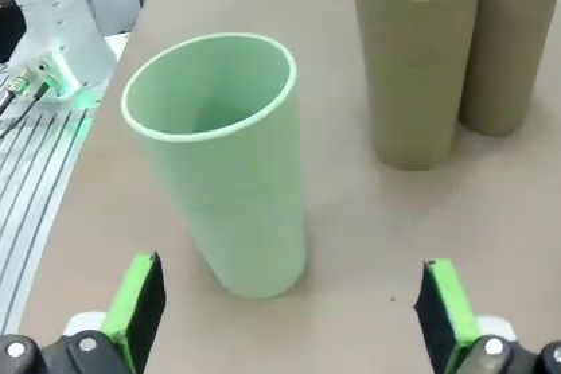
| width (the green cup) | 2.9 inches. |
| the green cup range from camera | 8.4 inches. |
